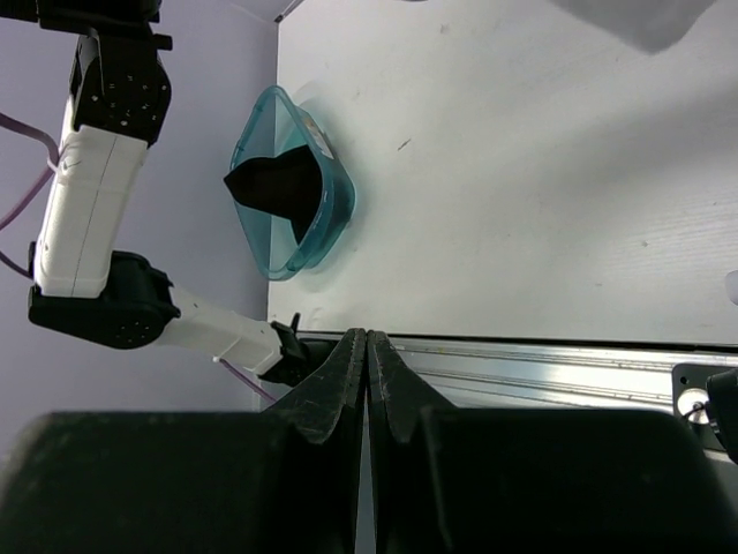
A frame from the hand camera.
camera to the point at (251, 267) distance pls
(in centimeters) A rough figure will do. 102
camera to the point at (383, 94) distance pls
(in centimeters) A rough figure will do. 74
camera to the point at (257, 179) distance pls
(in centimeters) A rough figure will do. 75
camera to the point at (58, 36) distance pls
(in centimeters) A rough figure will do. 80
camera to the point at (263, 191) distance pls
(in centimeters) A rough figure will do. 74
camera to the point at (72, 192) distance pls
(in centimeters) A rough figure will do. 36
